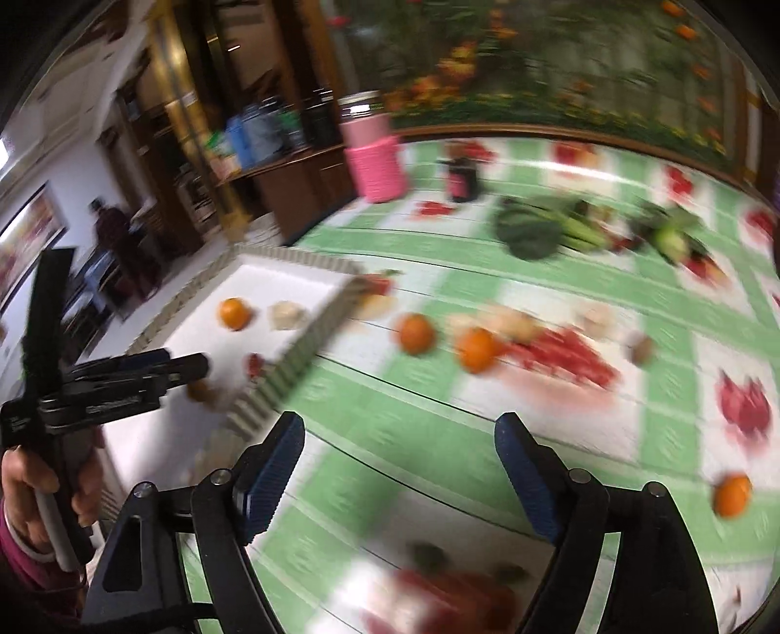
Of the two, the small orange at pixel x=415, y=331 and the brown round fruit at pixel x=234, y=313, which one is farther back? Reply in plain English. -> My answer is the brown round fruit.
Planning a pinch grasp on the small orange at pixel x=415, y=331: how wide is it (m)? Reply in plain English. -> About 0.027m, judging by the image.
